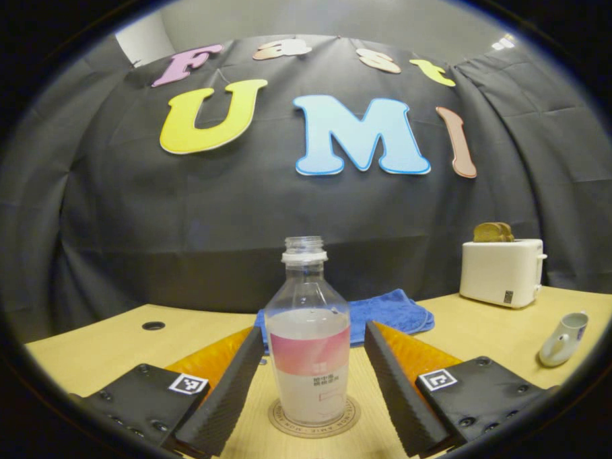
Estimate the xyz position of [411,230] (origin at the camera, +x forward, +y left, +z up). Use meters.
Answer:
(0.511, -0.274, -0.002)

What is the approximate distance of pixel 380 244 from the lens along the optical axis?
50.5 cm

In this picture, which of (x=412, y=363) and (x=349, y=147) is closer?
(x=412, y=363)

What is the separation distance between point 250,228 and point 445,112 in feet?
2.687

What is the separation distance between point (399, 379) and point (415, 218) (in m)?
0.523

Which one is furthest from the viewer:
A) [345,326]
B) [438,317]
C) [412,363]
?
[438,317]

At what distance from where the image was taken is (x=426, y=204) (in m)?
0.518

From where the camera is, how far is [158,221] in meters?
0.490

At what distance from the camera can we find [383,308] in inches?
16.62

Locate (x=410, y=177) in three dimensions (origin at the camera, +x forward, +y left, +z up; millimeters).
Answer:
(518, -282, 162)

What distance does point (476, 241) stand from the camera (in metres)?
0.436

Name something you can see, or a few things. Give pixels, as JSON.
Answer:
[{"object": "clear plastic water bottle", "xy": [308, 338]}, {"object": "round brown coaster", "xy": [314, 431]}]

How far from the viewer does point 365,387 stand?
0.613 ft

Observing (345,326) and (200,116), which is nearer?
(345,326)

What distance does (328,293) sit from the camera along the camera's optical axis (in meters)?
0.147

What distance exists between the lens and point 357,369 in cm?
23.6

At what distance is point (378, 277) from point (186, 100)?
0.870m

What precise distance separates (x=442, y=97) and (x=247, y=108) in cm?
74.4
